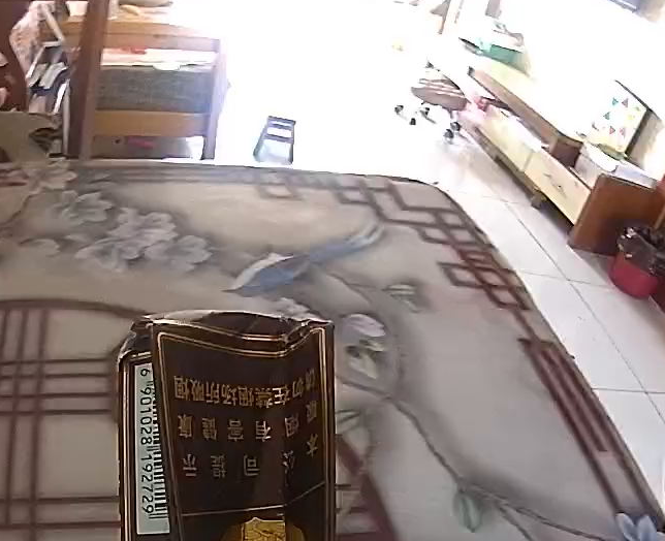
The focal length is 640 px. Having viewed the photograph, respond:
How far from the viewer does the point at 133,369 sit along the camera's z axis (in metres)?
0.114

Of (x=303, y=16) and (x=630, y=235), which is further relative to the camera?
(x=303, y=16)

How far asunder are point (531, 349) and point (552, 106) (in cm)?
293.7

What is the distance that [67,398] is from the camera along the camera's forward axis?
1.182 feet

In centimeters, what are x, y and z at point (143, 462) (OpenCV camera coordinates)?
(-3.4, 3.4, 10.6)

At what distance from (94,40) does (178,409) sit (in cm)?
90.3

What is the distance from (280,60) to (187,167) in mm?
3391

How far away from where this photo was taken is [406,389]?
443mm

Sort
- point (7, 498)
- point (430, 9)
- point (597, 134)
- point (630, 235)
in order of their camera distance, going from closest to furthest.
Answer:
1. point (7, 498)
2. point (630, 235)
3. point (597, 134)
4. point (430, 9)

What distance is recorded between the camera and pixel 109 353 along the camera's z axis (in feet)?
1.316

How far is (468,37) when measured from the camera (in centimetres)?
386.4

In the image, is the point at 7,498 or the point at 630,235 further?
the point at 630,235

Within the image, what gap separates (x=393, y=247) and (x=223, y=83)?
65.62 inches

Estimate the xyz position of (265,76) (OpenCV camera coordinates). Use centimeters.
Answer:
(-33.7, -112.4, 352.2)

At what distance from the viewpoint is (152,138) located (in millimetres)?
2267

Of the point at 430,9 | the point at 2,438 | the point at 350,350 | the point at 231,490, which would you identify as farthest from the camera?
the point at 430,9

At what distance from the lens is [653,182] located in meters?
2.585

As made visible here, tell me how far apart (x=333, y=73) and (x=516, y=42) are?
3.793 ft

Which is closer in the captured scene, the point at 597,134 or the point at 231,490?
the point at 231,490

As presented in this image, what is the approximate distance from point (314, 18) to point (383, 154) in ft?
7.748

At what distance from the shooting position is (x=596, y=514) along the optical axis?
39.2 cm

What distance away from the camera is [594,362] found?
1965mm

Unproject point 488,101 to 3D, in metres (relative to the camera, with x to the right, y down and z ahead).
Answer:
(0.857, -0.952, 3.330)
